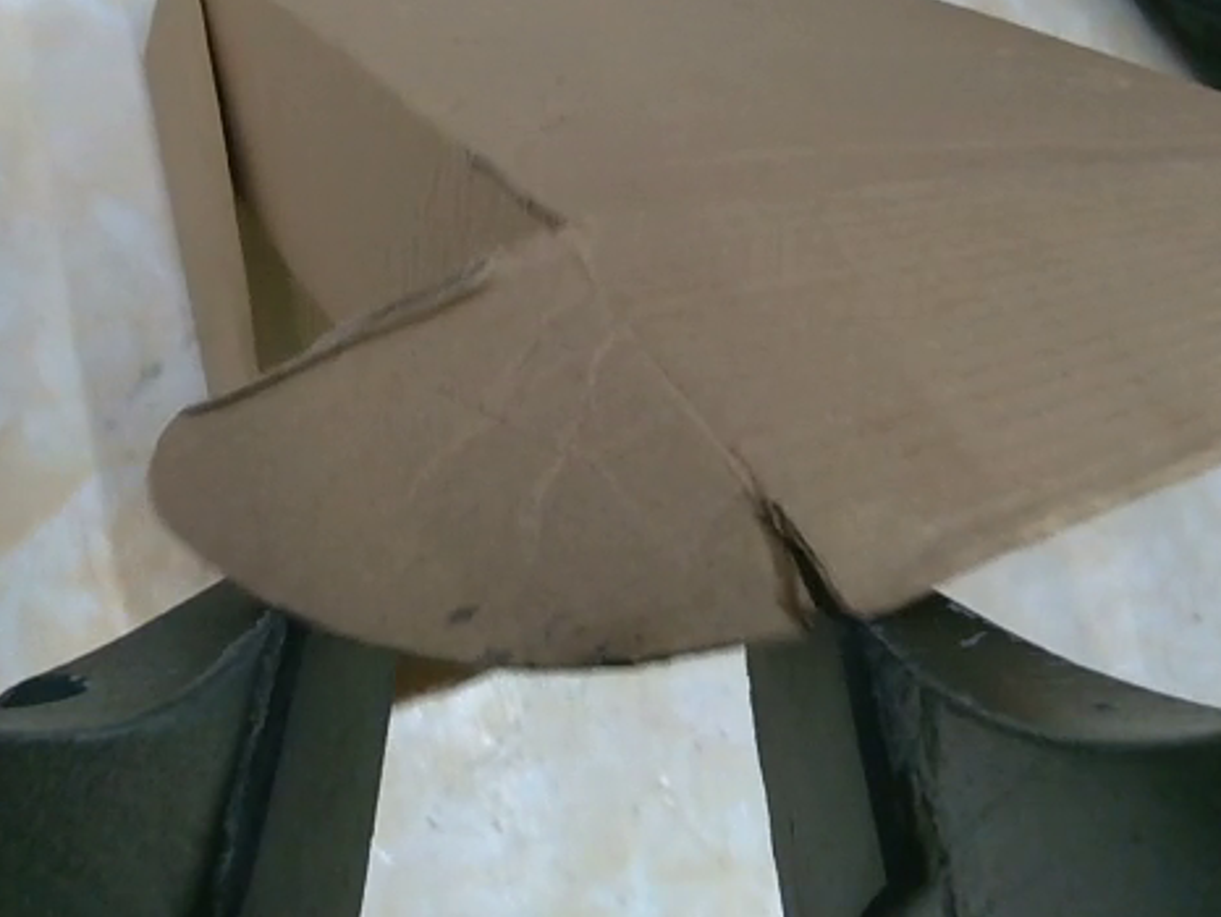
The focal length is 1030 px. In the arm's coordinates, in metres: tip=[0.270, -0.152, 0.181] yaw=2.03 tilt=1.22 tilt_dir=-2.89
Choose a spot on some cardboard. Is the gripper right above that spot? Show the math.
Cardboard: at (845, 386)
Spot straight below the gripper: (582, 494)
Offset right in the image ≈ 0.016 m
Offset up in the image ≈ 0.009 m
Image right, in the arm's axes = (cos(yaw), sin(yaw)) = (cos(2.03), sin(2.03)) = (-0.443, 0.896)
Image up, in the arm's axes = (-sin(yaw), cos(yaw)) = (-0.896, -0.443)
Move = offset right × image right + offset up × image up = 0.016 × (-0.443, 0.896) + 0.009 × (-0.896, -0.443) = (-0.015, 0.010) m
Goal = tip + move = (0.270, -0.152) + (-0.015, 0.010) = (0.255, -0.142) m
Distance to move = √((-0.015)² + 0.010²) = 0.018 m
Lined up (within 0.02 m)? 0.018 < 0.02, so yes
